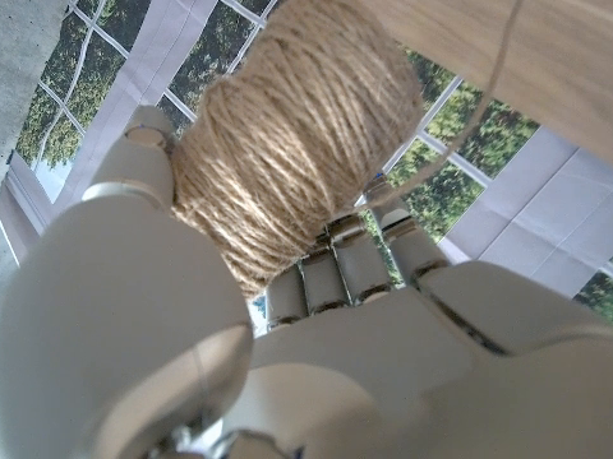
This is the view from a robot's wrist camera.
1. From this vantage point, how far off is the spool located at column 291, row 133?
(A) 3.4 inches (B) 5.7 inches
A
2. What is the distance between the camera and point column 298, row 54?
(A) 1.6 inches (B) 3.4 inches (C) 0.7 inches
B
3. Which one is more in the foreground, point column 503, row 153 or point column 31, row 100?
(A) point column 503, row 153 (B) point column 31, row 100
A
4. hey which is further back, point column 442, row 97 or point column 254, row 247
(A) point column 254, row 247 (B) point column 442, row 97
B
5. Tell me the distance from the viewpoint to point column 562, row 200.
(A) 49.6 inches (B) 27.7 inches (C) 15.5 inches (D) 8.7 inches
C
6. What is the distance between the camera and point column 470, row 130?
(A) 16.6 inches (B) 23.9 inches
A
